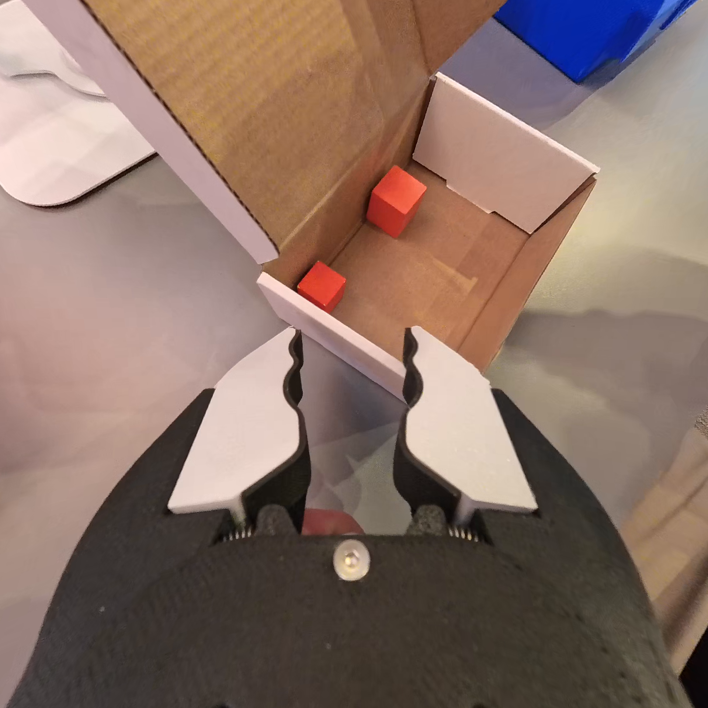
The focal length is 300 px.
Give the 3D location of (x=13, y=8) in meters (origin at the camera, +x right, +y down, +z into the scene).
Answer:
(-0.245, -0.248, 0.213)

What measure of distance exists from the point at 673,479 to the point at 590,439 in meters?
0.069

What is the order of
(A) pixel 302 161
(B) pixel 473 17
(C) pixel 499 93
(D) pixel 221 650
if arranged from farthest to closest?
1. (C) pixel 499 93
2. (B) pixel 473 17
3. (A) pixel 302 161
4. (D) pixel 221 650

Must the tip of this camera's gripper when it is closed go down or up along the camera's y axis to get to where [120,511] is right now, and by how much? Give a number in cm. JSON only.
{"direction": "down", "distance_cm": 4.2}

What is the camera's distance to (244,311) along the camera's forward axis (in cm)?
18.2

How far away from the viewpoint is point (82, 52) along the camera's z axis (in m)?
0.069

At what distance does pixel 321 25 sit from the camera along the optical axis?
0.344ft

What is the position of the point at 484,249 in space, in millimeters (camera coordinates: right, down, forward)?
(90, -72, 204)

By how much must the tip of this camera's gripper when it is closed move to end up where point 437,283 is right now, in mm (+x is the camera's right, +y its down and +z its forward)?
(55, -36, 53)

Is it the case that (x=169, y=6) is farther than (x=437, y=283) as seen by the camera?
No

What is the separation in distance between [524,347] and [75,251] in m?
0.287

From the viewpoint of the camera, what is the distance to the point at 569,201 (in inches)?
6.83

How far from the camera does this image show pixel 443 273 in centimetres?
19.8

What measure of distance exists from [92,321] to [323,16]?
0.612 ft

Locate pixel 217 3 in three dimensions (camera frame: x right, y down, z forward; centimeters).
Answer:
(-3.6, -9.3, 7.9)

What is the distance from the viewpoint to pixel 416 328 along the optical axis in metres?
0.121

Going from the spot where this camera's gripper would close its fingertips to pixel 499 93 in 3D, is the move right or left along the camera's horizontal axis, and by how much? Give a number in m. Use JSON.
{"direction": "right", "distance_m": 0.118}

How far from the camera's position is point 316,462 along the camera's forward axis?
16.6cm

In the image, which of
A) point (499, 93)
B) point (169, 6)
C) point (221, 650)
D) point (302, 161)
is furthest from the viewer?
point (499, 93)

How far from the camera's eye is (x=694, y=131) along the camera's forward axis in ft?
0.814

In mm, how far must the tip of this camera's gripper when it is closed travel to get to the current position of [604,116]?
294

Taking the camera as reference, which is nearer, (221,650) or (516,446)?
(221,650)

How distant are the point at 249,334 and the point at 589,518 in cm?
16.9

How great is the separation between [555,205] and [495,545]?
200mm

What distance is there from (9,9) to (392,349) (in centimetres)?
36.5

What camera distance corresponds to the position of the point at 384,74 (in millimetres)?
138
